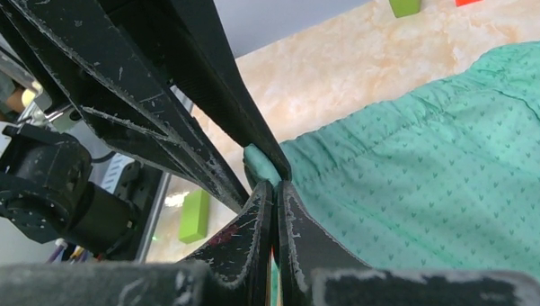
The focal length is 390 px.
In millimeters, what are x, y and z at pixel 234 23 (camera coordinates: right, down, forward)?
(-54, -194, 579)

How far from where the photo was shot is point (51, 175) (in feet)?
1.163

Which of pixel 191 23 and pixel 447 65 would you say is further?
pixel 447 65

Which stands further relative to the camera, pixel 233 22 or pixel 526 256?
pixel 233 22

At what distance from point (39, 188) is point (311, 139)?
10.39 inches

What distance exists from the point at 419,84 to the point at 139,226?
0.327 metres

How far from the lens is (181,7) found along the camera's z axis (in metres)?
0.130

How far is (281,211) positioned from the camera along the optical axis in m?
0.113

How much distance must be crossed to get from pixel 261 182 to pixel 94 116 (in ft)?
0.237

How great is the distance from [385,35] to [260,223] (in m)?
0.358

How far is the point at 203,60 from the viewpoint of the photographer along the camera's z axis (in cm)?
14.1

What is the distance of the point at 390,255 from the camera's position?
0.176m

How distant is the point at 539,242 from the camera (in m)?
0.175

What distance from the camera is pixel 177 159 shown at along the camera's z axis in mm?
146

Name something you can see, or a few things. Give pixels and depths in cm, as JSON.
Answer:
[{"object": "jacket", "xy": [491, 188], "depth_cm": 18.5}]

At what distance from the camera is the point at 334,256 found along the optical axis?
83 mm

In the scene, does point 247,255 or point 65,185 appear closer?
point 247,255

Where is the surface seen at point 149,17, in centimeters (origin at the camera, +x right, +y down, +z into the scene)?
(-4.5, -5.1, 14.5)
